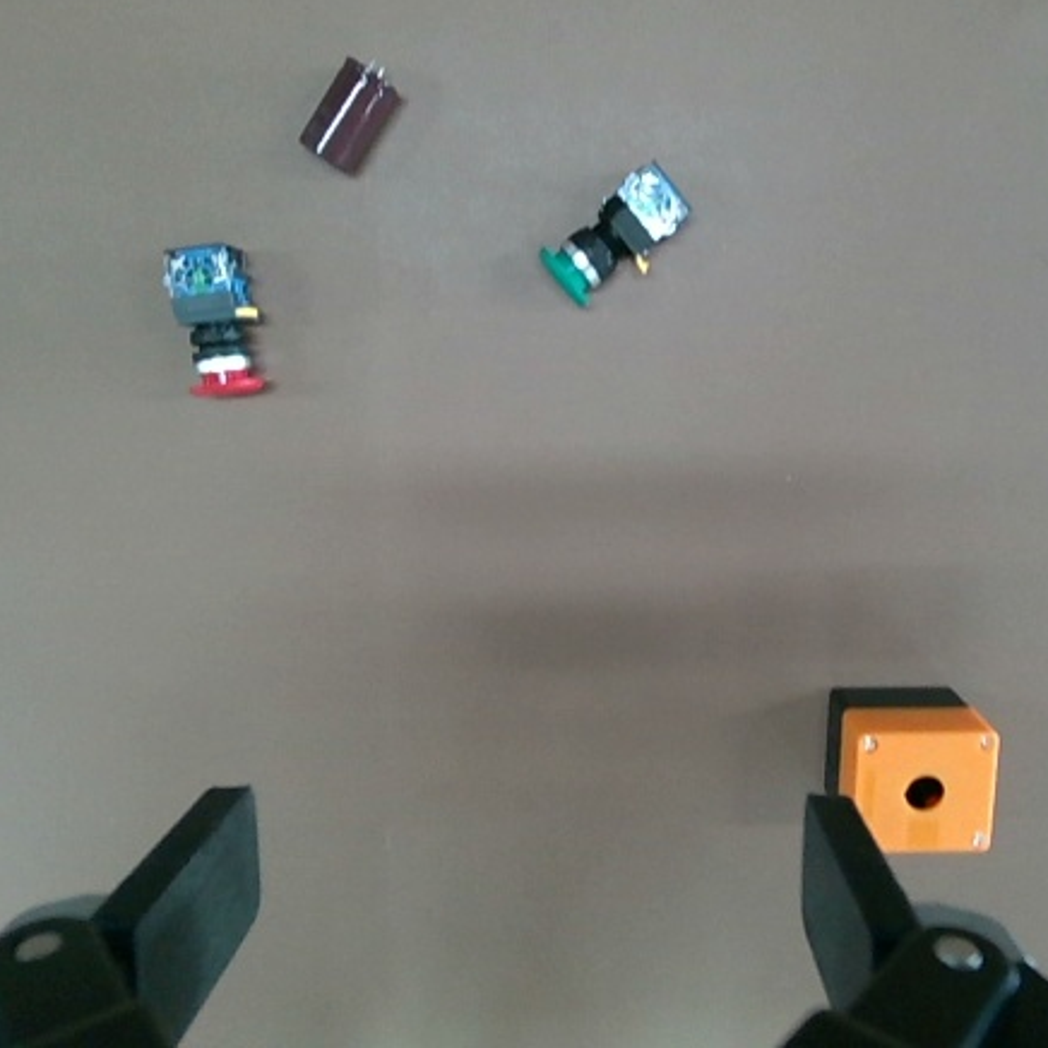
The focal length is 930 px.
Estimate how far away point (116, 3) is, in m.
0.487
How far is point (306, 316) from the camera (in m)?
0.519
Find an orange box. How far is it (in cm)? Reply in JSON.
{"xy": [912, 753], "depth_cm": 50.3}
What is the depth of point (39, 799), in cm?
56.9
